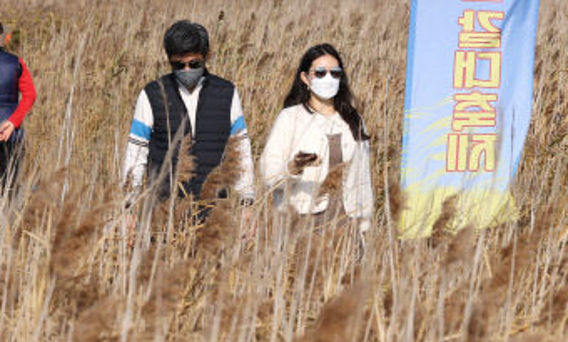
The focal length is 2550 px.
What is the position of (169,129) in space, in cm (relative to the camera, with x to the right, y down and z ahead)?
(-44, -16, 982)

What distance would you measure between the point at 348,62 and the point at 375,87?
3.67 m

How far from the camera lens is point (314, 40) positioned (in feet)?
70.4

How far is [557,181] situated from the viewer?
958 centimetres

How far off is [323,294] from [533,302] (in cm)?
63

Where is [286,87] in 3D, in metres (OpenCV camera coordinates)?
(0.02, -0.57, 17.35)

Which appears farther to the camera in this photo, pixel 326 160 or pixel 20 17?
pixel 20 17

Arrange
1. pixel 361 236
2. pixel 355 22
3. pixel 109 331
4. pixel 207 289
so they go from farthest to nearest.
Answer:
pixel 355 22 > pixel 361 236 > pixel 207 289 > pixel 109 331

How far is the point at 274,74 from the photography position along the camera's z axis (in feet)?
58.1

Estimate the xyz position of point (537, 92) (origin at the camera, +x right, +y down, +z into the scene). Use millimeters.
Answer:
(1595, -494, 16012)

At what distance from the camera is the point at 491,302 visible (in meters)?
5.50

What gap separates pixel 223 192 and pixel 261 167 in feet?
3.01

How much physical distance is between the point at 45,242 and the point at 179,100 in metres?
2.94

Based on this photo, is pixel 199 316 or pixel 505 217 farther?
pixel 505 217

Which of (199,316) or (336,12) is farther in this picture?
(336,12)

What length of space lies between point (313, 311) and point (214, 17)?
19.5m

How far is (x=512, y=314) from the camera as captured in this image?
668 cm

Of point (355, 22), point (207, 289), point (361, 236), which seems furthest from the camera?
point (355, 22)

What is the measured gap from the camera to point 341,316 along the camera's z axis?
4444 mm

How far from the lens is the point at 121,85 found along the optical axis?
18251 millimetres

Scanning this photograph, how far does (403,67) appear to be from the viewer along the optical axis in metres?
19.1

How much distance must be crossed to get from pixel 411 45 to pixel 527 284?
8.59 feet

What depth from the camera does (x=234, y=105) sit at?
1043 centimetres
